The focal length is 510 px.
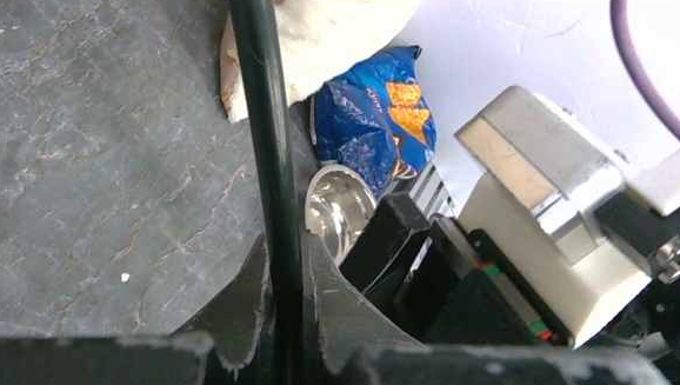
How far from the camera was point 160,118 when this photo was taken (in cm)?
42.1

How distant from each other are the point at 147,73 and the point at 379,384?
43.8 cm

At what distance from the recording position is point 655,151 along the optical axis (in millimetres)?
668

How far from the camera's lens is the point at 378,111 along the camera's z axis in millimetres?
596

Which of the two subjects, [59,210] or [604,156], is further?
[59,210]

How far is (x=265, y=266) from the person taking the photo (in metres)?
0.113

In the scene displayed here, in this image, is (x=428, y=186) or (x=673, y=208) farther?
(x=428, y=186)

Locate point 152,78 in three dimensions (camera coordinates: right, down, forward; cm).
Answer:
(-16.2, -9.9, 42.4)

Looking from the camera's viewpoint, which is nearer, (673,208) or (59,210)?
(673,208)

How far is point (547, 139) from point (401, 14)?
0.419 metres

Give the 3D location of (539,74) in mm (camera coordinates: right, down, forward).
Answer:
(259, -155, 684)

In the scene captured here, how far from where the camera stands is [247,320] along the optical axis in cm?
8.4

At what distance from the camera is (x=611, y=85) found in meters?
0.655

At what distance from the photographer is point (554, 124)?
0.140m

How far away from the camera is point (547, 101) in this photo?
0.475 ft

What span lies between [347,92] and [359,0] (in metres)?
0.135

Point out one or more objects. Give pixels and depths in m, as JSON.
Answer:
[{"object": "pole", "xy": [255, 74], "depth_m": 0.072}]

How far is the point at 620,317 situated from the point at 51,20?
402mm
